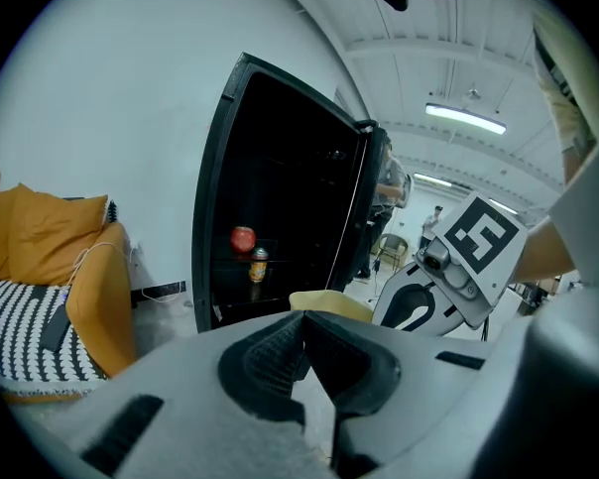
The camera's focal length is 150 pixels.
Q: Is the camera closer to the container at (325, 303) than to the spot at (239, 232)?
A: Yep
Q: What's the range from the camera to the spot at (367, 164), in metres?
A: 0.355
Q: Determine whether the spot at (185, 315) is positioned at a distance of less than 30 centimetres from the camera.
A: Nope
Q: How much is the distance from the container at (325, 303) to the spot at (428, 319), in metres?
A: 0.195
